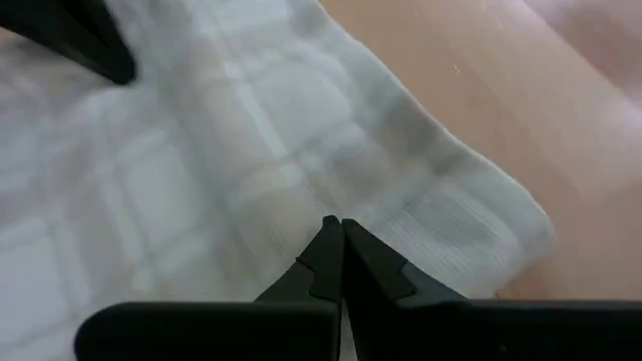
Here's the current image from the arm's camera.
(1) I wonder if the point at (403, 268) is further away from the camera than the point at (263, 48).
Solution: no
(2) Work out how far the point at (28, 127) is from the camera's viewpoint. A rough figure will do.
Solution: 0.16 meters
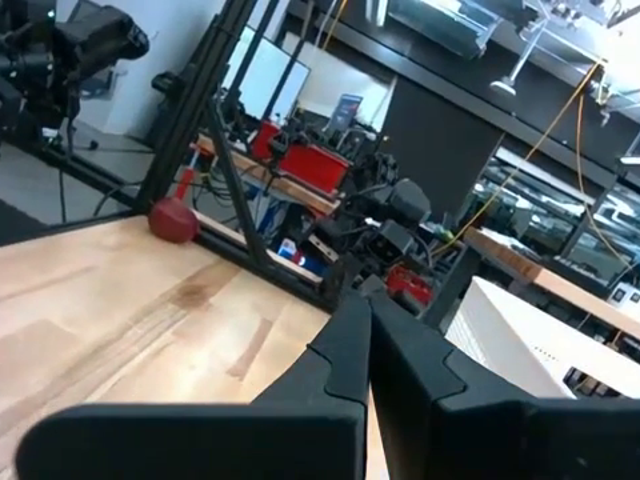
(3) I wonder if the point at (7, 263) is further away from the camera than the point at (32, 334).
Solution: yes
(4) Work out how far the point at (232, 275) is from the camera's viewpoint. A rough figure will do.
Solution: 0.67 meters
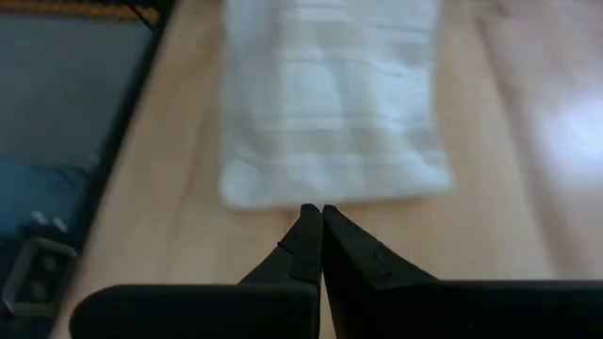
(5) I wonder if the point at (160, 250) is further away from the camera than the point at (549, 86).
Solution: no
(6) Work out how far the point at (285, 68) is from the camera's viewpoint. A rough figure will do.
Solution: 0.24 meters
